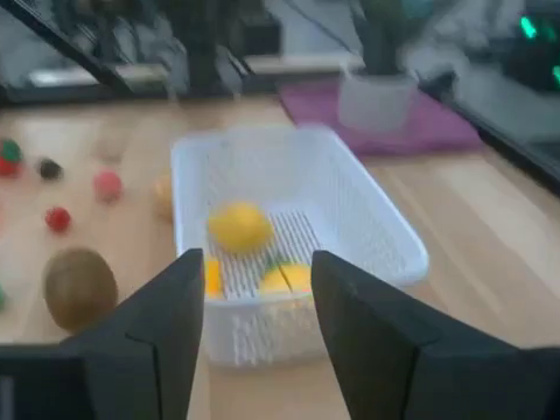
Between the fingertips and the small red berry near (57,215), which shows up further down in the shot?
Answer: The fingertips are further down in the shot.
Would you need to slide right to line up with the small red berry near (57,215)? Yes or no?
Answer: no
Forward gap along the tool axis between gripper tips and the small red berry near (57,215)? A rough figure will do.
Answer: About 0.26 meters, forward only.
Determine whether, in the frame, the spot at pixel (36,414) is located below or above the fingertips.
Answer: The spot at pixel (36,414) appears below the fingertips in the frame.
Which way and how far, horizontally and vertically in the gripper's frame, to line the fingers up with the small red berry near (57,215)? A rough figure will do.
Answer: It's 0.18 meters to the left and 0.09 meters down.
